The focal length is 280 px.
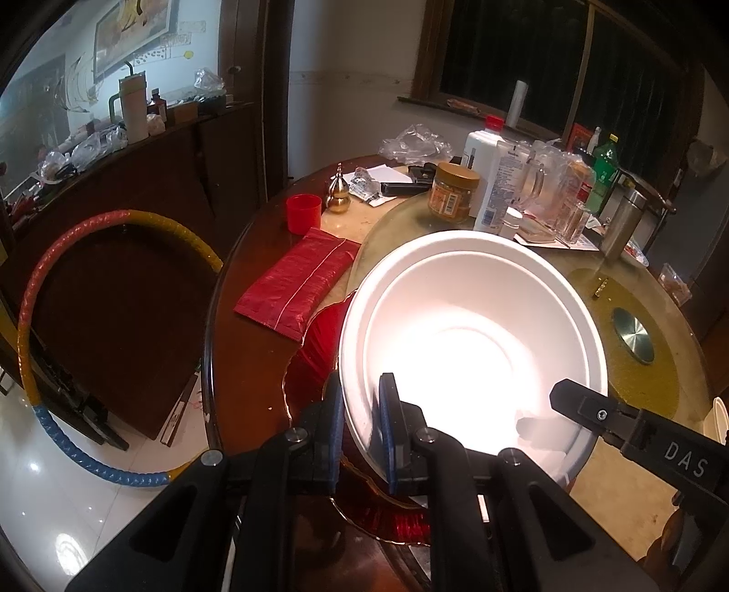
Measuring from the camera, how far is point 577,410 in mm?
102

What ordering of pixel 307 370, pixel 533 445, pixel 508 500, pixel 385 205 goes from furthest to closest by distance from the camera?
pixel 385 205
pixel 307 370
pixel 533 445
pixel 508 500

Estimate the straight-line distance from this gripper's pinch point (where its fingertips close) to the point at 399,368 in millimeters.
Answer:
32

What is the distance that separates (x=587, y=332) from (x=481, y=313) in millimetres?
74

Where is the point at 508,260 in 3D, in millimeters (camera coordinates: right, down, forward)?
(93, -30, 158)

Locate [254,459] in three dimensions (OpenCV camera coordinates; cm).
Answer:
(-3.2, 4.5, 7.0)

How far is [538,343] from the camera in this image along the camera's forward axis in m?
0.16

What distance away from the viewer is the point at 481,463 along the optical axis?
0.225 ft

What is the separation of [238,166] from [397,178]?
98.5 cm

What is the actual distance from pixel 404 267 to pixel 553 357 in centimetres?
11.4

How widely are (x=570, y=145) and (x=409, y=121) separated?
98.5 cm

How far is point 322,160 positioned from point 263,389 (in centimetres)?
177.7

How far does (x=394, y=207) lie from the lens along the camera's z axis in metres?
0.48

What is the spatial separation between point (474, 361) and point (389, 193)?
0.42 m

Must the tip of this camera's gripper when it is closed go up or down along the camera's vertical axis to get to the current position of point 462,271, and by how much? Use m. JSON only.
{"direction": "up", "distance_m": 0.057}

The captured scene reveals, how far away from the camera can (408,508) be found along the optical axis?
121 mm

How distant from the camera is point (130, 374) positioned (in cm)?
69.6

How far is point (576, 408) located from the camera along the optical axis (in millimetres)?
103

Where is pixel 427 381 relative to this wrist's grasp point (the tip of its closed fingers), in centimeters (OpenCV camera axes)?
(3.9, 0.9, 2.8)

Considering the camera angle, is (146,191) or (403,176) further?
(146,191)

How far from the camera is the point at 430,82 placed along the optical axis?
1.15 m

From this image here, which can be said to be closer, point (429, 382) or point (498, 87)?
point (429, 382)

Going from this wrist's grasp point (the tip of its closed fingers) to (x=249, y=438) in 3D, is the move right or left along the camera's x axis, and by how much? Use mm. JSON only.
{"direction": "left", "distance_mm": 94}

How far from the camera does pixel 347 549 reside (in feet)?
0.50

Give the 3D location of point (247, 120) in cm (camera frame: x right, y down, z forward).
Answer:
(-55.1, -90.8, 105.6)

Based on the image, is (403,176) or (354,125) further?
(354,125)

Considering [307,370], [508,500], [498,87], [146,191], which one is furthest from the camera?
[498,87]
